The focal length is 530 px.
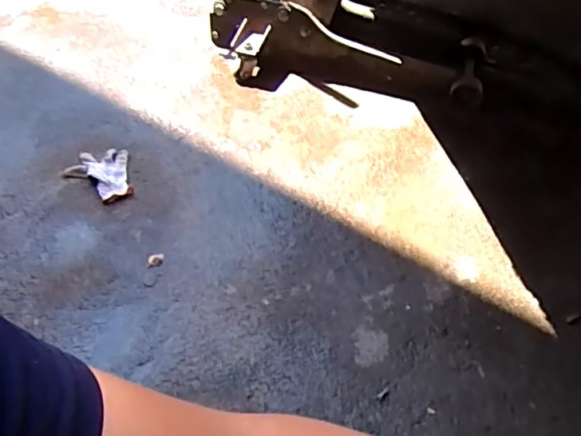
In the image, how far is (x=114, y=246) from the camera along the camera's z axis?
1040 millimetres

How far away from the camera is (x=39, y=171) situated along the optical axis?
3.983 feet

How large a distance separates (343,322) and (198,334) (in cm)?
25.4

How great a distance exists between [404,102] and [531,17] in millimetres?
720

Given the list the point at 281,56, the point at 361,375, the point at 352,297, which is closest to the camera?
the point at 361,375

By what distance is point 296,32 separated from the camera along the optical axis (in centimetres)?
138.0

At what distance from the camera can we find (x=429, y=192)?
3.801 ft

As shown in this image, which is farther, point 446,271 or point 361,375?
point 446,271

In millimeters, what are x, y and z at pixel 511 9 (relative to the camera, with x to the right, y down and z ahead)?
(743, -700, 1780)

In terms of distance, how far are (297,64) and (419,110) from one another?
1.137 ft

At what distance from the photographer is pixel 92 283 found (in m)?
0.980

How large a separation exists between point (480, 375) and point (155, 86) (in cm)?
112.6

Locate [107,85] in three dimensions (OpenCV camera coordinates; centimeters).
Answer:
(-49.7, -35.9, 144.0)

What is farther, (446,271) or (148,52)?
(148,52)

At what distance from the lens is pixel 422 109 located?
4.537 ft

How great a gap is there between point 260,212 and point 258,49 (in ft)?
1.734

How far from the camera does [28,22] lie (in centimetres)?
168.3

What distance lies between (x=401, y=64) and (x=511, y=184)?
39.4 centimetres

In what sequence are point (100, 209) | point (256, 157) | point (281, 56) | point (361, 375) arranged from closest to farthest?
point (361, 375) → point (100, 209) → point (256, 157) → point (281, 56)

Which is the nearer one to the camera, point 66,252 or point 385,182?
point 66,252

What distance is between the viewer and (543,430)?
79.5 centimetres

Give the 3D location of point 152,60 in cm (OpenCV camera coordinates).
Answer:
(-39.9, -45.7, 153.6)

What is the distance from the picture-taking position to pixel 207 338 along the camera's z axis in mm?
911
